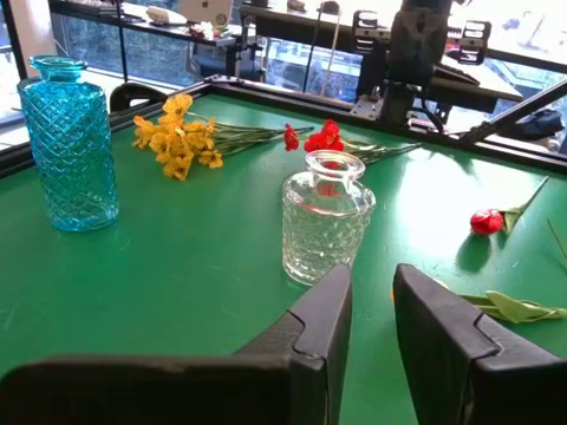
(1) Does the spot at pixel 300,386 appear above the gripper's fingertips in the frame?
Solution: No.
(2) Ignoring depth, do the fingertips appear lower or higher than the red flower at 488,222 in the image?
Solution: Lower.
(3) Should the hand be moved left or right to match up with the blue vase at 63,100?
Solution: Left.
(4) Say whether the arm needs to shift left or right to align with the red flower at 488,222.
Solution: Right.
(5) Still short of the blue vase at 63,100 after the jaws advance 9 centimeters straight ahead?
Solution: Yes.
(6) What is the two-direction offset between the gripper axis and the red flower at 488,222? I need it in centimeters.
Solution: 16.1 centimeters to the right / 9.9 centimeters down.
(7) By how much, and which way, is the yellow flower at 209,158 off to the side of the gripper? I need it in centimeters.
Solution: 17.7 centimeters to the left.
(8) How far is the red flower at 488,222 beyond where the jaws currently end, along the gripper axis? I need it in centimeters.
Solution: 31.3 centimeters.
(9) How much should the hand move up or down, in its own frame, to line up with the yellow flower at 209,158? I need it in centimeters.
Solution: 4.1 centimeters down.
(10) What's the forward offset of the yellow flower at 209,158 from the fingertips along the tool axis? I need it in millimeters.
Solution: 391 millimeters.
